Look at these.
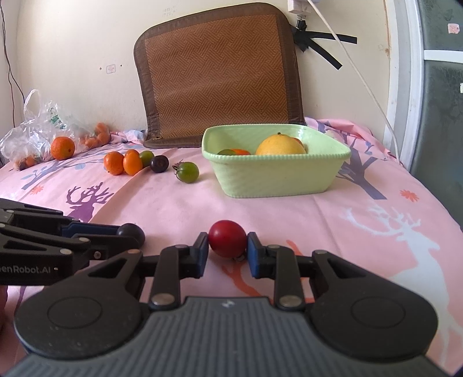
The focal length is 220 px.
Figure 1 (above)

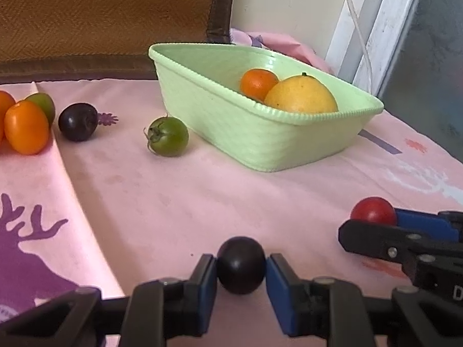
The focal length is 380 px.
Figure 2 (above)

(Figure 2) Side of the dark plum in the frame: left.
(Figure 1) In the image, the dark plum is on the left.
